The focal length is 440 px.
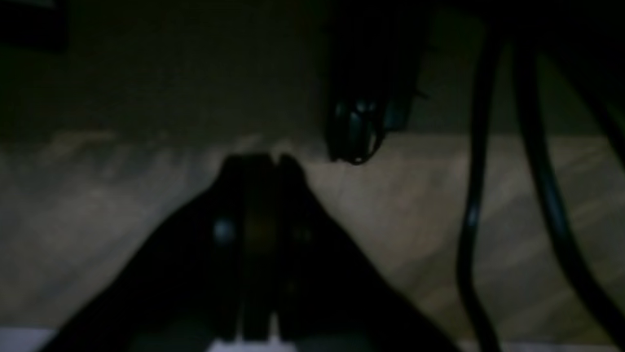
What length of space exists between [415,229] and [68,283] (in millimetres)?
610

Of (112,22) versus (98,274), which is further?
(98,274)

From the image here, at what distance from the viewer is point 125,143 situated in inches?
23.29

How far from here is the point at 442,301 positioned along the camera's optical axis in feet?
2.757

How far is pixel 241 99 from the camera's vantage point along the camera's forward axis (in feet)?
1.884

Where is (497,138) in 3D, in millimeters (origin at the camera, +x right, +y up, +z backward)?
(264, 52, -691)

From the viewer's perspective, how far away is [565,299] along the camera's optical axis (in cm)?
89.9

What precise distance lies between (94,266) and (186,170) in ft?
0.889

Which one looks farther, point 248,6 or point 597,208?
point 597,208

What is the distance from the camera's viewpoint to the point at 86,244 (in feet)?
2.264

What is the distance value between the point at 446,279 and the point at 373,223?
0.198m

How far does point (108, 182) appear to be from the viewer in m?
0.623

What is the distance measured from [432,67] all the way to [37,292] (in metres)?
0.754

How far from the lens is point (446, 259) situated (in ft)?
2.553

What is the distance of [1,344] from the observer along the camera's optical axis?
711 millimetres

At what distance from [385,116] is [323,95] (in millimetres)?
81

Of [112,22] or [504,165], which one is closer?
[112,22]

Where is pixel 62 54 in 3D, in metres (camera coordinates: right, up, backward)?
(-0.304, 0.149, -0.515)

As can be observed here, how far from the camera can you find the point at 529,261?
0.831m

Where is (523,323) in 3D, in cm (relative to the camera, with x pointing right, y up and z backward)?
(41.8, -29.7, -93.0)

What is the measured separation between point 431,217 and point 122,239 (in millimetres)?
497
